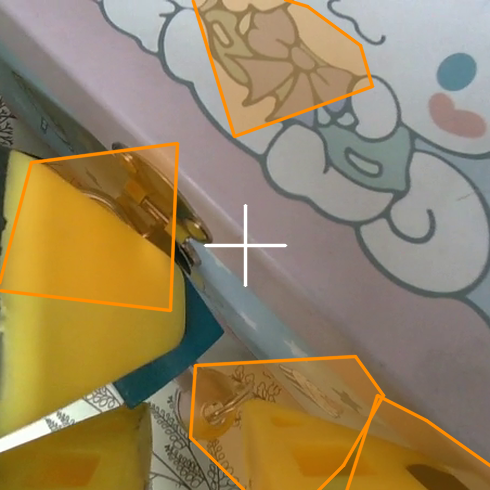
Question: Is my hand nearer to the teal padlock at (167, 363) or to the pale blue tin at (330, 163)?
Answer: The nearer one: the teal padlock.

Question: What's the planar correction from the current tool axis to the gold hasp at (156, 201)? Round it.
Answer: The move is 0 inches left and 2 inches up.

